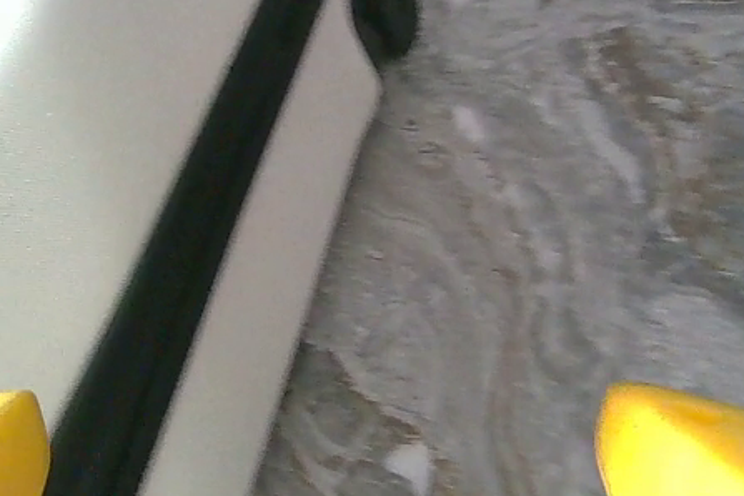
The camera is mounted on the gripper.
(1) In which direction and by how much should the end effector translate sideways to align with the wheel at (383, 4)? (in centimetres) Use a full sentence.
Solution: Measured left/right from the fingertips, the wheel at (383, 4) sits 4.0 centimetres to the right.
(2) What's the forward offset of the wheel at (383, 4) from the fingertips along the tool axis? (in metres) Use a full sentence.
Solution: The wheel at (383, 4) lies ahead of the gripper tips, along the gripper axis, by 0.315 metres.
